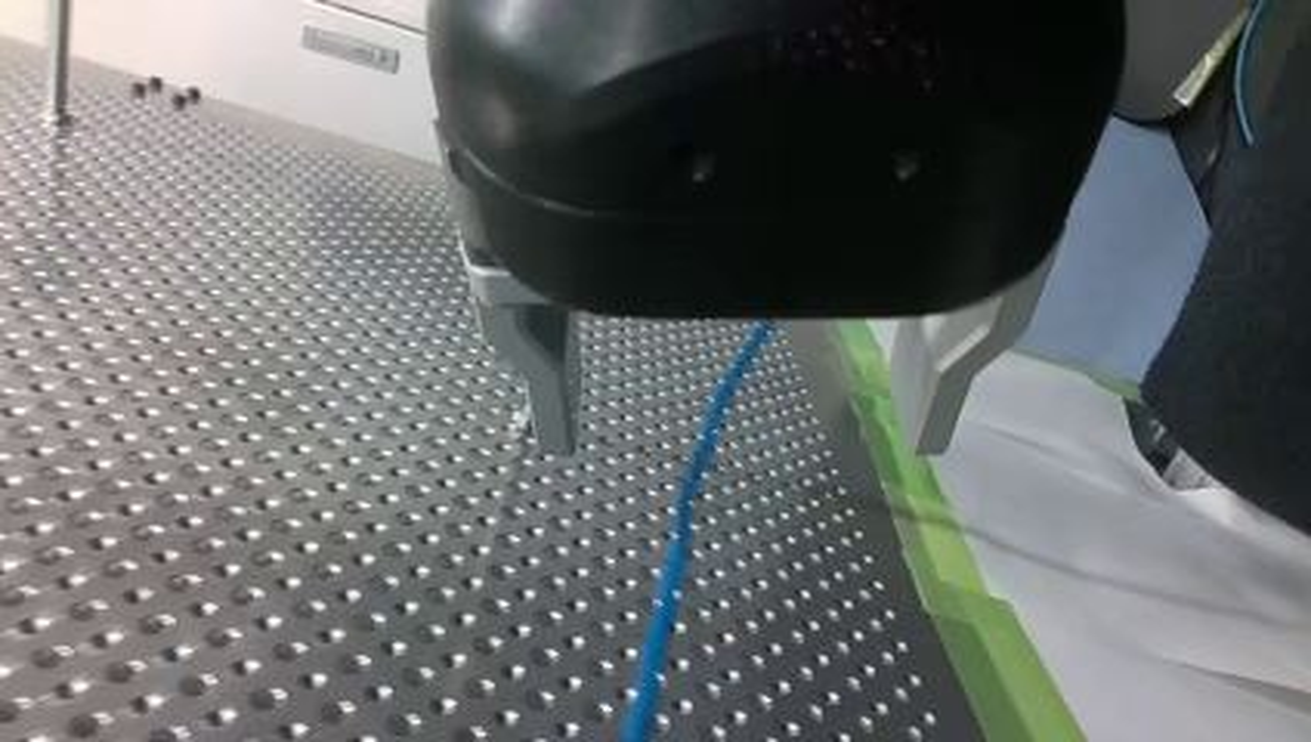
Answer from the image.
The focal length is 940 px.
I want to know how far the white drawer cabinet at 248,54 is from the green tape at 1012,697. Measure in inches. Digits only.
45.8
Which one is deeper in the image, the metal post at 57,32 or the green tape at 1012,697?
metal post
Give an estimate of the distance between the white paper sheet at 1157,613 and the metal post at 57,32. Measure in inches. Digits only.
29.0
